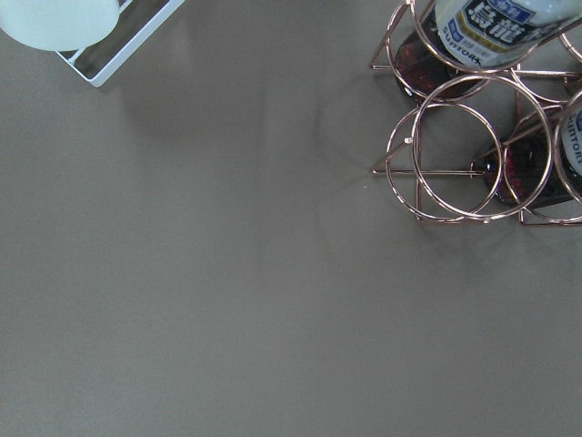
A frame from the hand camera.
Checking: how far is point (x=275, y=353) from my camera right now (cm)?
35.9 centimetres

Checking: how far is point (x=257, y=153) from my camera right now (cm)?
36.4 centimetres

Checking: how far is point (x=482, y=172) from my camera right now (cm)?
36.6 centimetres

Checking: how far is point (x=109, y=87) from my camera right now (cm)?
36.3 centimetres

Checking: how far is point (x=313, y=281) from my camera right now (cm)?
36.2 centimetres

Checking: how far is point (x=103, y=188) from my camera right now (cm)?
36.0 centimetres

